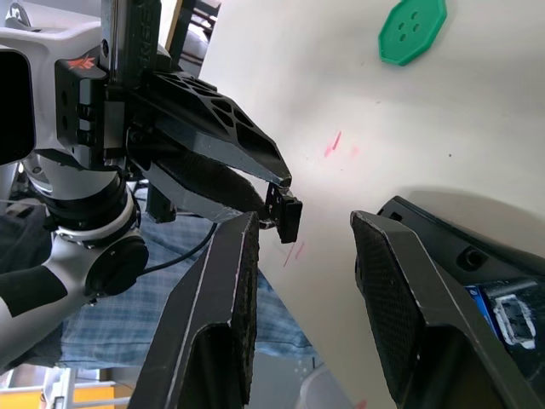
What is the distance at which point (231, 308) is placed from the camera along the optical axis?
60 millimetres

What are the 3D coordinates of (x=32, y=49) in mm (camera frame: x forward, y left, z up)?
(128, 93, 59)

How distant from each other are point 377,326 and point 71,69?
0.442 feet

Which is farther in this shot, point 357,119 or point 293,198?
point 357,119

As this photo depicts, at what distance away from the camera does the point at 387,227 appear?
0.082 m

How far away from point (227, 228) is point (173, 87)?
6.6 cm

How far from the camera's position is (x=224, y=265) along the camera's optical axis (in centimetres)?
6.8

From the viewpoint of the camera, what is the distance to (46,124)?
5.48 inches

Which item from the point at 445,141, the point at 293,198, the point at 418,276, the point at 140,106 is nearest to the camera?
the point at 418,276

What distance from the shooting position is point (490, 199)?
0.484 feet

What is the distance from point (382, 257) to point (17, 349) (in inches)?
12.74

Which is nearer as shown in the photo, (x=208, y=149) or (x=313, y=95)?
(x=208, y=149)

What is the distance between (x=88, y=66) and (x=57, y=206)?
6.19 inches

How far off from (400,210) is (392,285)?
0.101 m

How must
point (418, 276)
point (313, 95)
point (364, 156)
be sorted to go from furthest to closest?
point (313, 95), point (364, 156), point (418, 276)

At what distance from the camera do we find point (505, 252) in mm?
121

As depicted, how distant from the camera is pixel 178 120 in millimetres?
114

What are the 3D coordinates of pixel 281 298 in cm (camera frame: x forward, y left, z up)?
(26.3, -0.7, -7.6)

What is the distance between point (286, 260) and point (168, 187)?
0.158 metres

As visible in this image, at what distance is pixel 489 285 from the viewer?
0.121 meters

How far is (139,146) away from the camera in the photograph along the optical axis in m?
0.136

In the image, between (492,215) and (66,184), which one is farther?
(66,184)

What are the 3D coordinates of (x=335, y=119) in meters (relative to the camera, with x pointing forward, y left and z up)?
(0.252, -0.047, 0.062)
